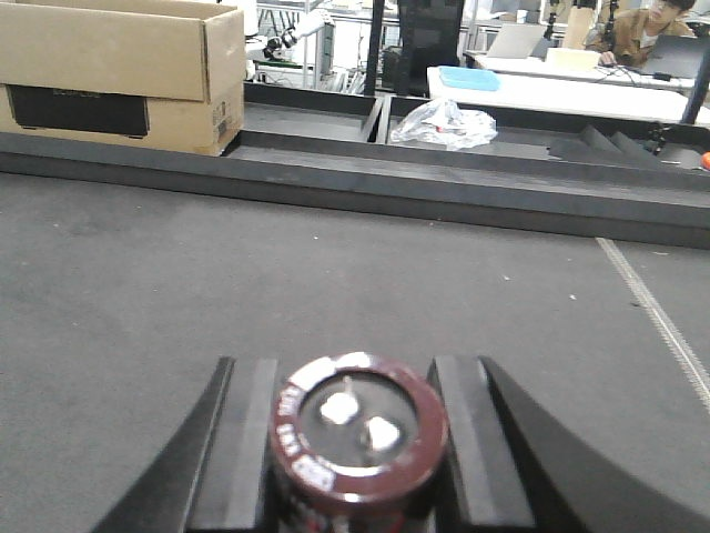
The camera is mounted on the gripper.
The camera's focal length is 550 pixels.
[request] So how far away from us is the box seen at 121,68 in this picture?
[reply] That's 913 millimeters.
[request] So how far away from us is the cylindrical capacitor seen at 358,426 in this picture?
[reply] That's 88 millimeters.
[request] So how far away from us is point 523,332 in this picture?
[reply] That's 724 millimeters.
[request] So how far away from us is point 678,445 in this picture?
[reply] That's 573 millimeters.
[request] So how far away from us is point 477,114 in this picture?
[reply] That's 1728 millimeters.
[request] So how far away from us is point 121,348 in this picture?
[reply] That's 627 millimeters.
